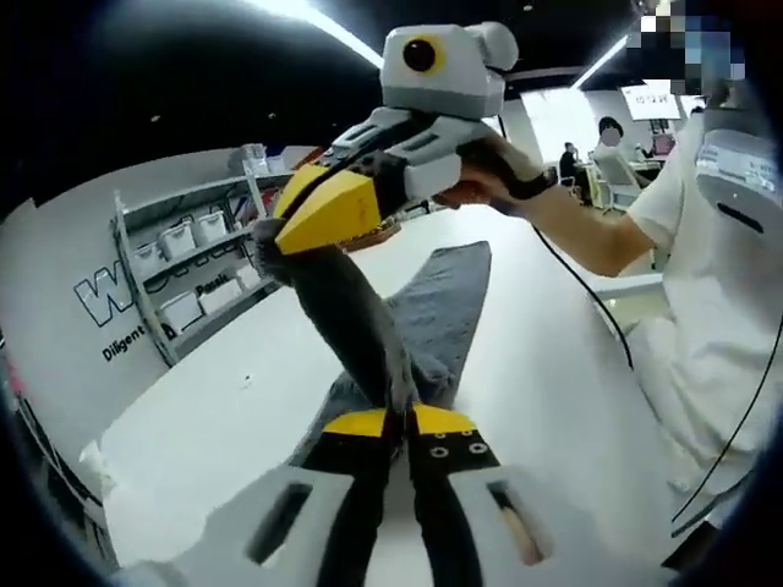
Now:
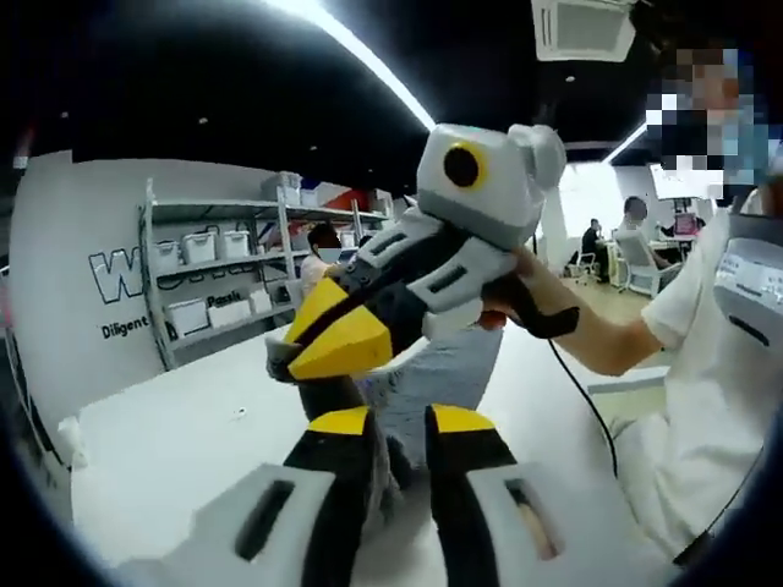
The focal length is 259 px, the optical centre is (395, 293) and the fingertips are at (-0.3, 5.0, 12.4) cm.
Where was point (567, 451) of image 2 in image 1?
[576, 345]
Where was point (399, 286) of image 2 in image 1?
[377, 152]
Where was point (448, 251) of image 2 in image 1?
[419, 128]
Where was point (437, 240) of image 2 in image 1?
[408, 123]
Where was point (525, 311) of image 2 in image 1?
[504, 175]
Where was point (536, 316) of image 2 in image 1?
[516, 181]
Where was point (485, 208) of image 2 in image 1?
[447, 85]
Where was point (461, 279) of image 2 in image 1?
[436, 141]
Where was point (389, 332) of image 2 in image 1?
[372, 183]
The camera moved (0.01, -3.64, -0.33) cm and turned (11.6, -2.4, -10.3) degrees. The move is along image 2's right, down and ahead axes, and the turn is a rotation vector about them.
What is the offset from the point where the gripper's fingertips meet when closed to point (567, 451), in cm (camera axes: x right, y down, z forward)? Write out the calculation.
Match in image 1: (576, 345)
Lens distortion: too large to triangulate
Depth ≈ 20.1 cm
Right of the camera ≈ 19.3 cm
Down from the camera ≈ 17.9 cm
Offset = (right, down, depth) − fingertips = (19.3, 17.9, 20.1) − (-0.3, 5.0, 12.4) = (19.6, 12.9, 7.7) cm
Between the fingers? no
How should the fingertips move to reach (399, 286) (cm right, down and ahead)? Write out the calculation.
Match in image 1: (377, 152)
Lens distortion: too large to triangulate
Depth ≈ 12.9 cm
Right of the camera = (x − centre x) × depth / focal length = (399 − 395) × 12.9 / 259 = 0.2 cm
Down from the camera = (y − centre y) × depth / focal length = (286 − 293) × 12.9 / 259 = -0.3 cm
Offset = (right, down, depth) − fingertips = (0.2, -0.3, 12.9) − (-0.3, 5.0, 12.4) = (0.5, -5.3, 0.5) cm
Between the fingers? no
